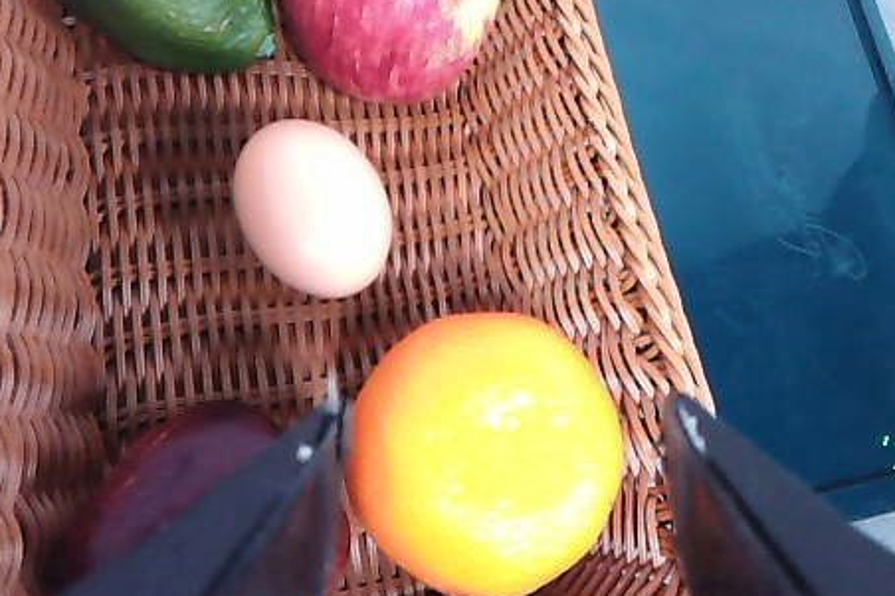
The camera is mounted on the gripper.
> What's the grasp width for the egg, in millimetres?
The span of the egg from edge to edge is 56 millimetres.
